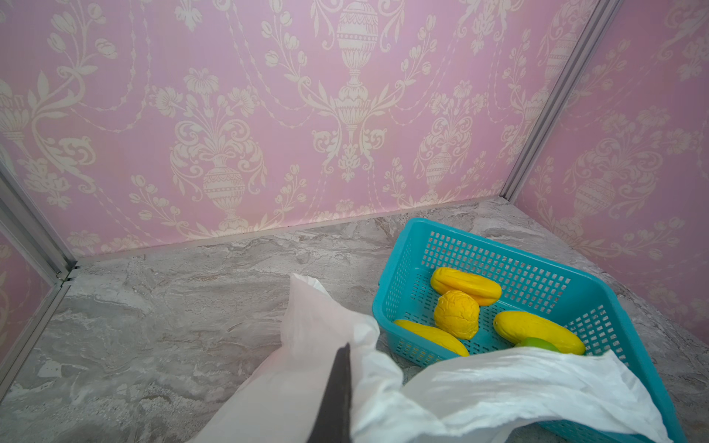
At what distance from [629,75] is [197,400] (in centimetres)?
105.8

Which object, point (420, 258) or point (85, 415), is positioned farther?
point (420, 258)

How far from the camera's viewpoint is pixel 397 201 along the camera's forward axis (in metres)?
0.754

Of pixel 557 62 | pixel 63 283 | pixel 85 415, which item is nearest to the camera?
pixel 85 415

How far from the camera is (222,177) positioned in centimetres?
53.8

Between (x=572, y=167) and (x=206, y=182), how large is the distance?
0.970 metres

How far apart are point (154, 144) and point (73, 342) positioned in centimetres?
32.3

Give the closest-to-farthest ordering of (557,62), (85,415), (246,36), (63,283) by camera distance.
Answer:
(85,415) < (246,36) < (63,283) < (557,62)

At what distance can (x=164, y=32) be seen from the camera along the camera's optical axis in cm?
38.4

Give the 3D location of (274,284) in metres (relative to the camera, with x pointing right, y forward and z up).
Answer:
(-0.156, 0.499, -0.125)

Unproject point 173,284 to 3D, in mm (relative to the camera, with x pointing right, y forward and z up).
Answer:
(-343, 477, -120)

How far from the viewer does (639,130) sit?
58.4 centimetres

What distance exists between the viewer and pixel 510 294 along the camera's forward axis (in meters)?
0.516

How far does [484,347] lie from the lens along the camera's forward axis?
445 millimetres

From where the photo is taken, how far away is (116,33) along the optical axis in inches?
14.44

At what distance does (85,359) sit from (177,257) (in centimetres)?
20.1

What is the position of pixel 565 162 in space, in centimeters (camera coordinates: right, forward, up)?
(63.2, 73.4, 15.3)

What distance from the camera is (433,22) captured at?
1.667 ft

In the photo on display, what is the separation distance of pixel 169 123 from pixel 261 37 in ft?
0.722

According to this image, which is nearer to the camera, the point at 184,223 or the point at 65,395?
the point at 65,395

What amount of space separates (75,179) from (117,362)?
317mm

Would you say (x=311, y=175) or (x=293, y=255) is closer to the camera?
(x=293, y=255)

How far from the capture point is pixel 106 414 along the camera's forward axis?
1.046 feet
